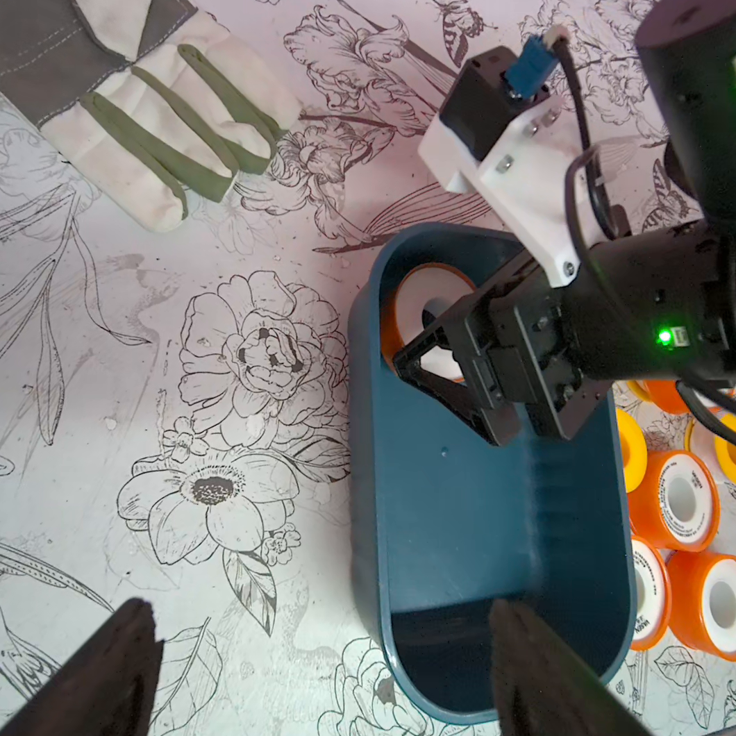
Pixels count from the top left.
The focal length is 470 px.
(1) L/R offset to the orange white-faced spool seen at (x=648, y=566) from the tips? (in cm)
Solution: right: 23.2 cm
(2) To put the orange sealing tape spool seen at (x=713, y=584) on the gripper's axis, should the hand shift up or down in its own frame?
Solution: down
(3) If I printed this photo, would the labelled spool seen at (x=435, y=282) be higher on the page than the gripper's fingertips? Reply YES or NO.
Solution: YES
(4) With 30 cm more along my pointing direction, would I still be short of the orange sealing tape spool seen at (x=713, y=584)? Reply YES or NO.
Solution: NO
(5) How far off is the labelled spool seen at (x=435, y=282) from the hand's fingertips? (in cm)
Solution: about 23.9 cm
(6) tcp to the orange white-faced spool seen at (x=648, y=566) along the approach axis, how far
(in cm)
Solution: about 17.7 cm
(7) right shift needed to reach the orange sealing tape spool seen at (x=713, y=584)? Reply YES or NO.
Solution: YES
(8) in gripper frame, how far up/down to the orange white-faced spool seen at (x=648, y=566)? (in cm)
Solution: down: 18.7 cm
